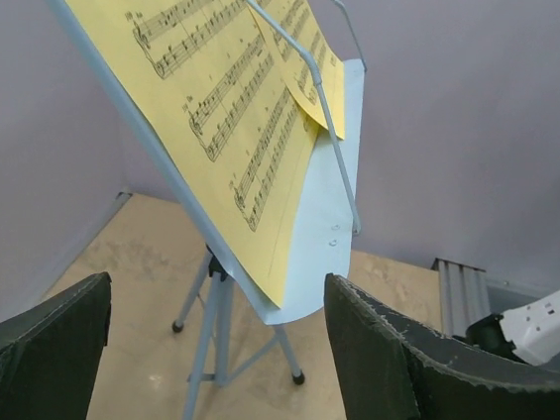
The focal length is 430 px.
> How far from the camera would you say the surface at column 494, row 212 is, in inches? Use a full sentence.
The surface at column 494, row 212 has a depth from the camera of 33.0 in.
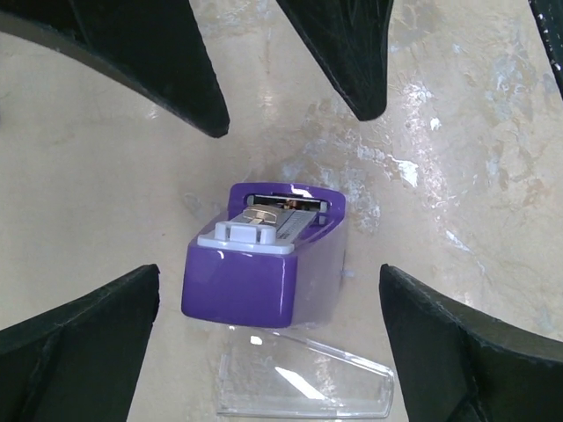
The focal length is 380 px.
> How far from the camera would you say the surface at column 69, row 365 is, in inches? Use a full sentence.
The surface at column 69, row 365 has a depth from the camera of 3.4 in.
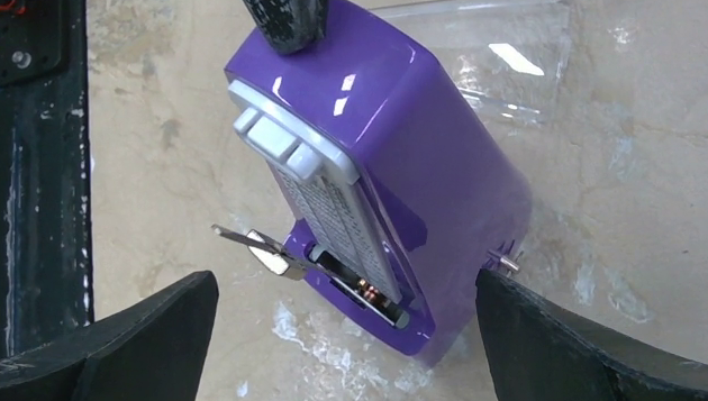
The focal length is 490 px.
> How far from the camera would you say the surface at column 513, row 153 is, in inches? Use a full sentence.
The surface at column 513, row 153 has a depth from the camera of 11.0 in.
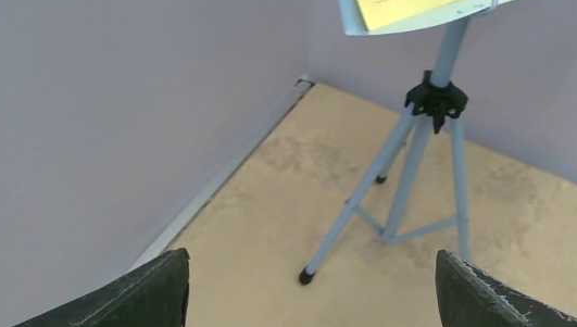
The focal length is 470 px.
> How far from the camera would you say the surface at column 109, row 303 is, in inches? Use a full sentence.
The surface at column 109, row 303 has a depth from the camera of 4.0 in.
